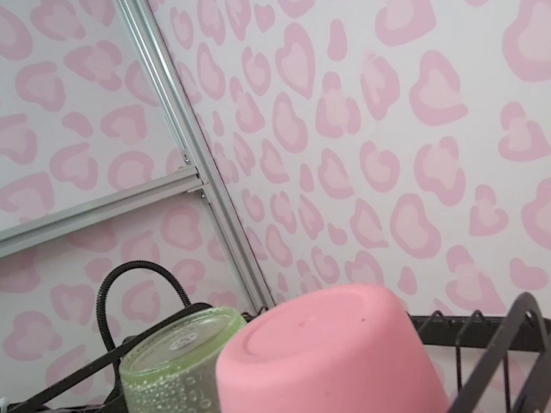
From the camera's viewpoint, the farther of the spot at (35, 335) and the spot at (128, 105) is the spot at (128, 105).
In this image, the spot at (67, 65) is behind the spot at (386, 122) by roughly 288 mm.
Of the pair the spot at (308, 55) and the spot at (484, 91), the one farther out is the spot at (308, 55).
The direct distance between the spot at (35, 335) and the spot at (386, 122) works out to 558 mm.
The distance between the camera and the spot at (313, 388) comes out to 95 mm.
